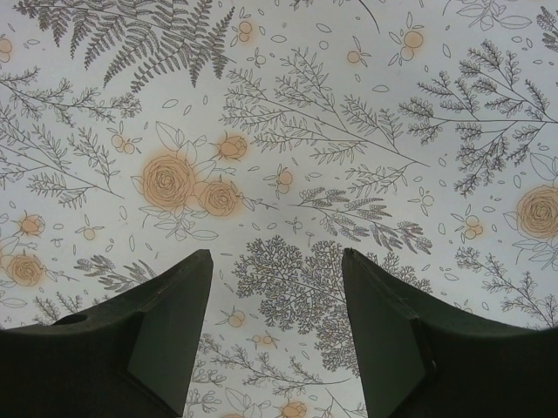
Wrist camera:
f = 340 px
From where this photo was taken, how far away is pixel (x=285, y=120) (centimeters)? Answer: 24.8 cm
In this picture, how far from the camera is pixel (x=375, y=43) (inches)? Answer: 9.3 in
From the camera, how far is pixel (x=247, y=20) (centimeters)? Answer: 23.9 cm
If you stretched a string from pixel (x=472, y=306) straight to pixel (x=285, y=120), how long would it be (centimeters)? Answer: 20.2 cm
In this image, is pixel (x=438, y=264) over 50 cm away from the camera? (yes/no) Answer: No
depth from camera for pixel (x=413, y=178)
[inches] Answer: 9.9 in
